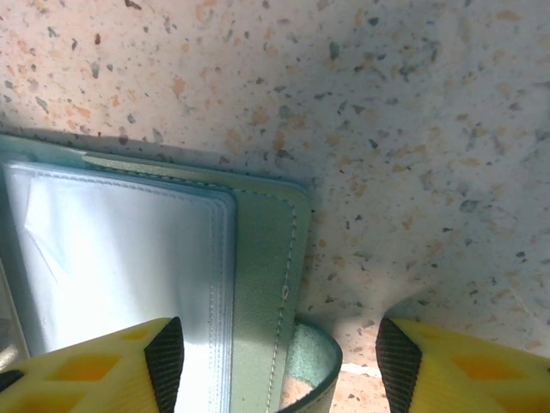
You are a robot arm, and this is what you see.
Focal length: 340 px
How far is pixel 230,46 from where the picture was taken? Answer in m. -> 0.072
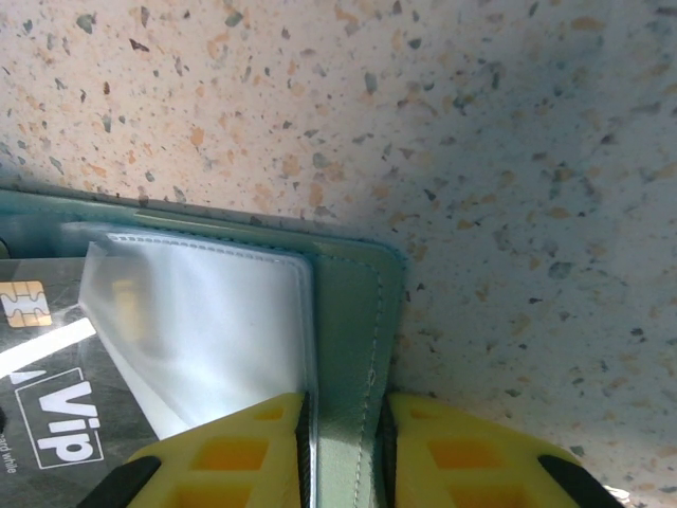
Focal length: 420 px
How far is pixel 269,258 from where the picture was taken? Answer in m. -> 0.081
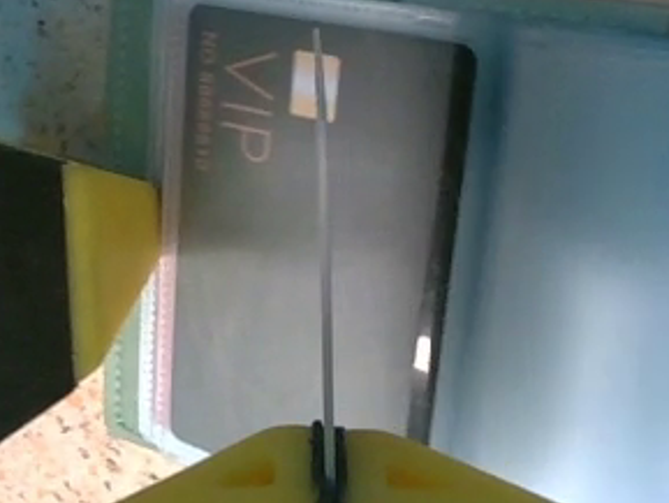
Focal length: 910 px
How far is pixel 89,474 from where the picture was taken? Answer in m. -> 0.216
